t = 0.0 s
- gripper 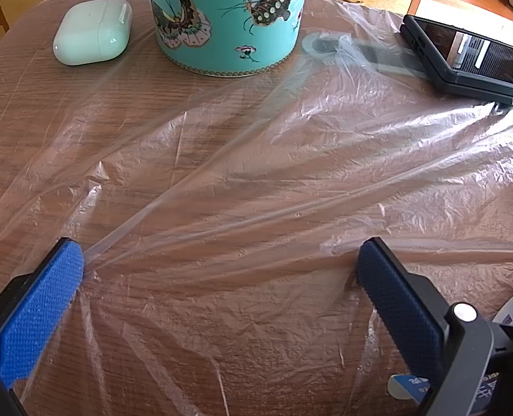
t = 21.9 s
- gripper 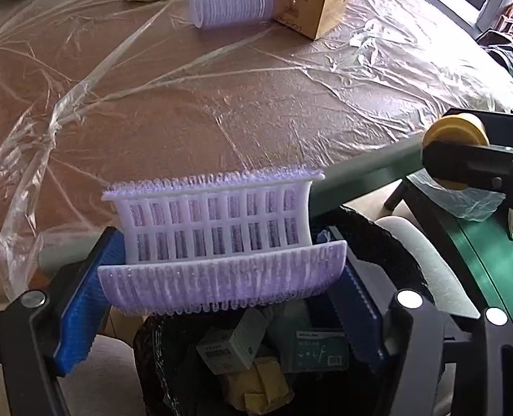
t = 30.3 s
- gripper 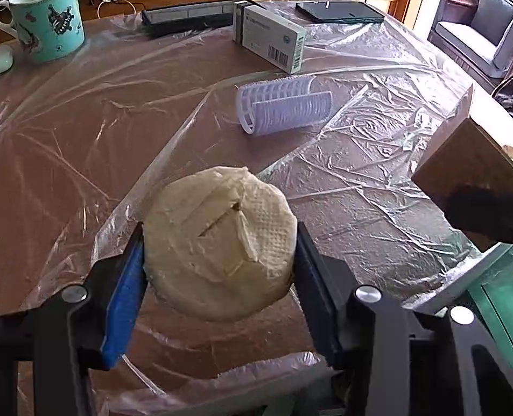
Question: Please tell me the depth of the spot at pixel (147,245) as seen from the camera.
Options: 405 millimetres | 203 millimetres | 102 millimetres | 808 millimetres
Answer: 102 millimetres

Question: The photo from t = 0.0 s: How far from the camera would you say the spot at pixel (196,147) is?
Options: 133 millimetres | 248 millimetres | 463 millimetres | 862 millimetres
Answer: 133 millimetres

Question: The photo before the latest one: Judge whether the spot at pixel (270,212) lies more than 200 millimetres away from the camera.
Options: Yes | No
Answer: No

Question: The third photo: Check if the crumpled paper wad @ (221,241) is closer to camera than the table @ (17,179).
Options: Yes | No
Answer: Yes

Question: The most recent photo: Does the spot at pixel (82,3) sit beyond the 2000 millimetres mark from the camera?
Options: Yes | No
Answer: No

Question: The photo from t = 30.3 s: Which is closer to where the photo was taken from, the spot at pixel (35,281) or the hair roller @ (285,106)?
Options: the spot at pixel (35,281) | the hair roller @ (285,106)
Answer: the spot at pixel (35,281)

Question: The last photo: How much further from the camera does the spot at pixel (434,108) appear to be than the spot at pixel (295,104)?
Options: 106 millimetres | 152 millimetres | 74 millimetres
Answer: 74 millimetres

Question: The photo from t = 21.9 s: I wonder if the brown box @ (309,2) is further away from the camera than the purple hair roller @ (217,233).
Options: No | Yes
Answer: Yes

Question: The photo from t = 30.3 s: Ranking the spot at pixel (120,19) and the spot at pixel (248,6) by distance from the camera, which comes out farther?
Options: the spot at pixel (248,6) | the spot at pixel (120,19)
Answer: the spot at pixel (120,19)

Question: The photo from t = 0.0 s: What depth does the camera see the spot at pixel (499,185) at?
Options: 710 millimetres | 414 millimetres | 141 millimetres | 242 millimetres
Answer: 141 millimetres

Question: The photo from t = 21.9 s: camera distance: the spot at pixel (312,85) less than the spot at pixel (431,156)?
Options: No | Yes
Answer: No

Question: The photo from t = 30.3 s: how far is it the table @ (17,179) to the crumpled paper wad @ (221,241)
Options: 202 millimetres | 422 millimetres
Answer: 202 millimetres

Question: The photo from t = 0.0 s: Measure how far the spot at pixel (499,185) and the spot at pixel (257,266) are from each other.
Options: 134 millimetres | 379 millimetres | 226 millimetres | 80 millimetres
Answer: 134 millimetres

